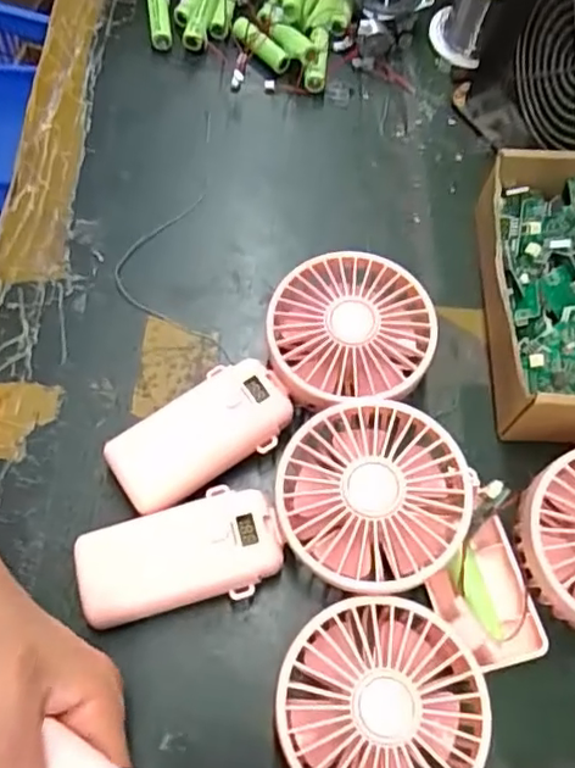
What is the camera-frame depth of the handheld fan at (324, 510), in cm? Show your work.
Opposite edges: (78, 540), (475, 492)
True size parallel to the image plane: about 18.8 cm
Apparent size = sqrt((475 - 78)^2 + (540 - 492)^2) = 400 px
Focal length: about 690 px
Distance = focal length * true size / apparent size = 690 * 18.8 / 400 = 32.4 cm
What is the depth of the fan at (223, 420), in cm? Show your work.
Opposite edges: (103, 447), (428, 294)
True size parallel to the image plane: about 18.9 cm
Apparent size = sqrt((428 - 103)^2 + (447 - 294)^2) = 359 px
Distance = focal length * true size / apparent size = 690 * 18.9 / 359 = 36.3 cm
